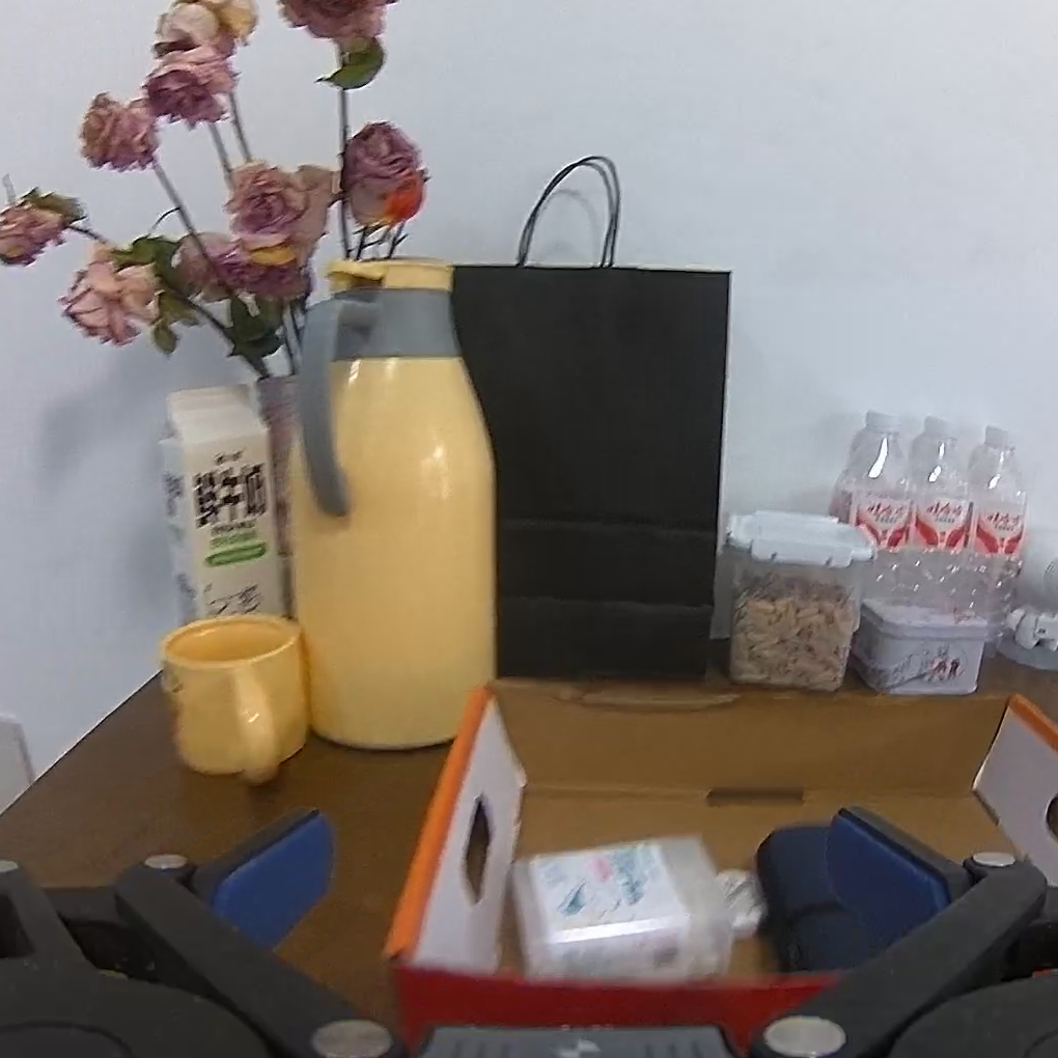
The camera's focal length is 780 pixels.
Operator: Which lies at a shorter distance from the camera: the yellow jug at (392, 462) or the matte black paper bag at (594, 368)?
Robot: Looks like the yellow jug.
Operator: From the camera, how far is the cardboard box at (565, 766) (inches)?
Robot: 17.7 in.
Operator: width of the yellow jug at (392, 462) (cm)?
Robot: 13.2 cm or so.
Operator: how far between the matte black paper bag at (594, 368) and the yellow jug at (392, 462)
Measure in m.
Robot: About 0.198 m.
